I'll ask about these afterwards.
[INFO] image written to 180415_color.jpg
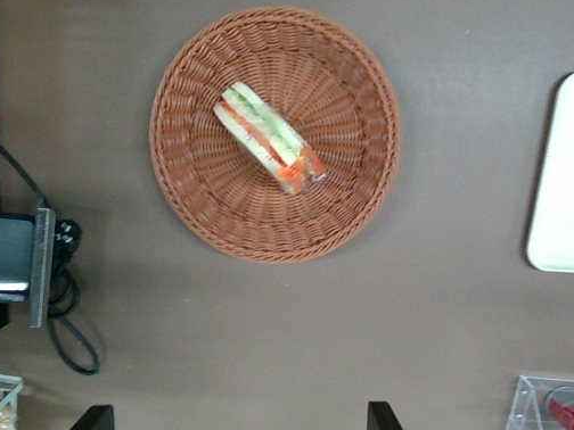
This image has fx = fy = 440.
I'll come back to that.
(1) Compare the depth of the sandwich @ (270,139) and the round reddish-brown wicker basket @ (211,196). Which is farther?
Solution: round reddish-brown wicker basket
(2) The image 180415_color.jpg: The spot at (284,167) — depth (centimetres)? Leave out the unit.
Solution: 45.4
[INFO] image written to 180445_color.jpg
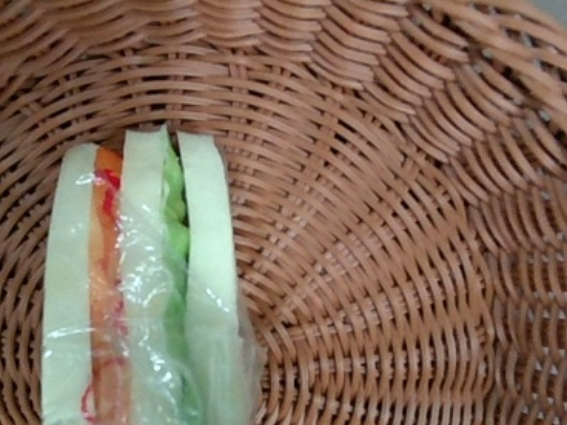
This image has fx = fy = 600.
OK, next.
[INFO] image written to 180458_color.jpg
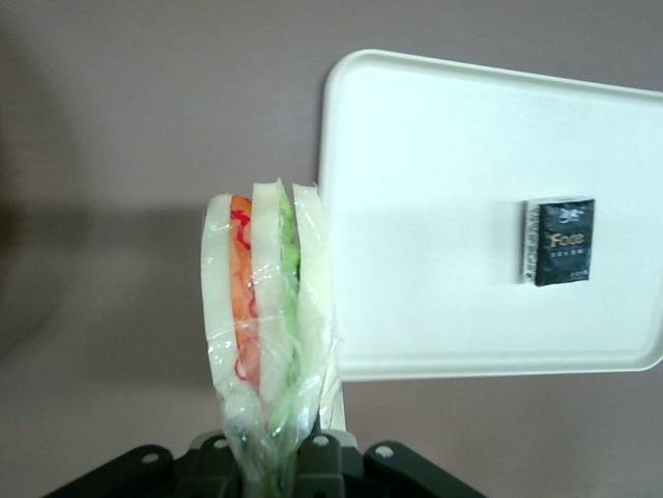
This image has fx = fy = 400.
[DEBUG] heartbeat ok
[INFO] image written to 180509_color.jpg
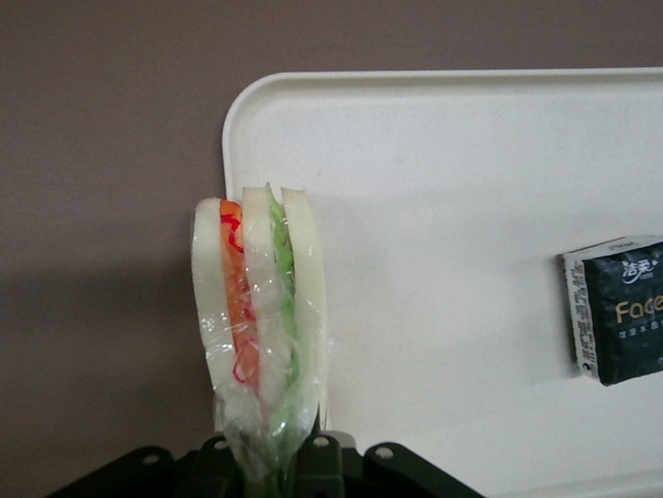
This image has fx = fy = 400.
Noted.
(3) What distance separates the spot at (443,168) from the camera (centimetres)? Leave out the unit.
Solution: 22.3
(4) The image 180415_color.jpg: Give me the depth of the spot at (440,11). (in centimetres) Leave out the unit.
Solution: 54.2
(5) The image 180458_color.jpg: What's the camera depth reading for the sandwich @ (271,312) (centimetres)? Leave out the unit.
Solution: 12.6
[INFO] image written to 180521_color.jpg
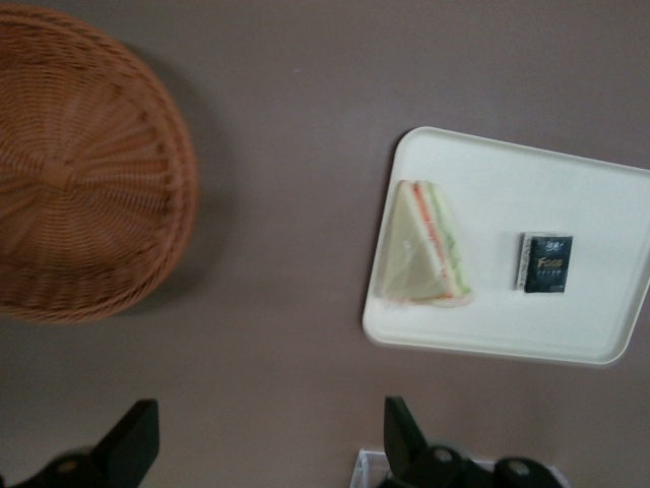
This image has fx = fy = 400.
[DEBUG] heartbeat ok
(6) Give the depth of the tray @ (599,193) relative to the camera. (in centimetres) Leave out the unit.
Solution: 49.6
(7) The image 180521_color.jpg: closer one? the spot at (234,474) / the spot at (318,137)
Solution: spot at (318,137)
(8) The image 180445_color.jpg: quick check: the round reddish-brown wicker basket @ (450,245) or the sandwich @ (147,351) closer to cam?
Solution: sandwich
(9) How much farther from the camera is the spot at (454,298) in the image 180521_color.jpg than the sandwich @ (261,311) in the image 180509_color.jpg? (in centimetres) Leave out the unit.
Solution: 37.8
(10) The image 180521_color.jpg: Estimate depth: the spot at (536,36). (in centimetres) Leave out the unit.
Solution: 44.7
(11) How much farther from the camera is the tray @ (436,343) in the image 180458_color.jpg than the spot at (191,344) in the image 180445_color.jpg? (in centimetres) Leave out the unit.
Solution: 22.9
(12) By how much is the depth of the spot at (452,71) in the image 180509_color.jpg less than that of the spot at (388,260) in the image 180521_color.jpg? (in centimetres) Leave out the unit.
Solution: 26.7
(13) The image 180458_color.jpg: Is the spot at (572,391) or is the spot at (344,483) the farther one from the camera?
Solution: spot at (572,391)
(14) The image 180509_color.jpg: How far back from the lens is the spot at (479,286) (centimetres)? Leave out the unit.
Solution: 23.1
